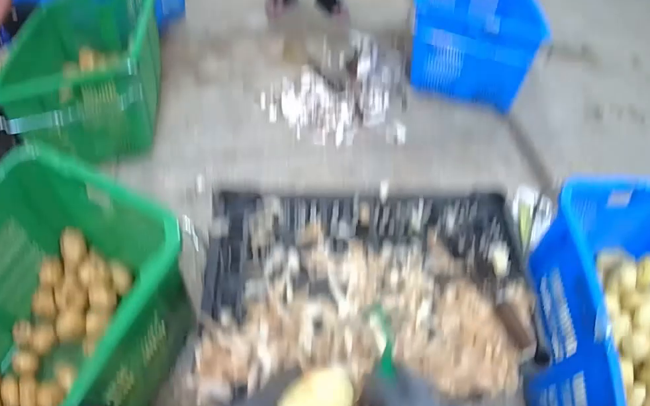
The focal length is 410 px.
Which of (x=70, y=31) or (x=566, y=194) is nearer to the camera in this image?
(x=566, y=194)

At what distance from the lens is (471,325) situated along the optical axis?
591mm

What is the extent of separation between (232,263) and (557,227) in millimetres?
609

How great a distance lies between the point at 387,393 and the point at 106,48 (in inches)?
60.45

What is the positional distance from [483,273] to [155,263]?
1.725 ft

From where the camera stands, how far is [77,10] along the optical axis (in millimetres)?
1261

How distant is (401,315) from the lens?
0.609 m

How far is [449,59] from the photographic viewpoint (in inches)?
48.89

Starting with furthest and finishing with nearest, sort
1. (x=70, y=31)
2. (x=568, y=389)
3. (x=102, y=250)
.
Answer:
1. (x=70, y=31)
2. (x=102, y=250)
3. (x=568, y=389)

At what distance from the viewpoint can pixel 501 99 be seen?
128.1 cm

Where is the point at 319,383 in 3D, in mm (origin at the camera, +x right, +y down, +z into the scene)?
(-3, 164, 344)

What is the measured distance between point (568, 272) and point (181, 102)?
48.77 inches

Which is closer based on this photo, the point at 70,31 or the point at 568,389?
the point at 568,389

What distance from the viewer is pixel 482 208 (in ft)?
2.459

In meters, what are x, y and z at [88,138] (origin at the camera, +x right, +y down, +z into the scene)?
(-0.666, -0.177, 0.999)

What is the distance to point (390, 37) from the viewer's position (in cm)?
153.8

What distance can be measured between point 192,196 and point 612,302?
111.5 cm

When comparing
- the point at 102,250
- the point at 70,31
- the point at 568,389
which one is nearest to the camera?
the point at 568,389

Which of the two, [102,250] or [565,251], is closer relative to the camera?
[565,251]

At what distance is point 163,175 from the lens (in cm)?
109.5

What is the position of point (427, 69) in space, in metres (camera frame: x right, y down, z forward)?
(0.355, -0.448, 1.302)

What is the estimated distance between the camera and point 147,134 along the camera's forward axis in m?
1.071

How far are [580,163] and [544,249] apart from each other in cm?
66.0
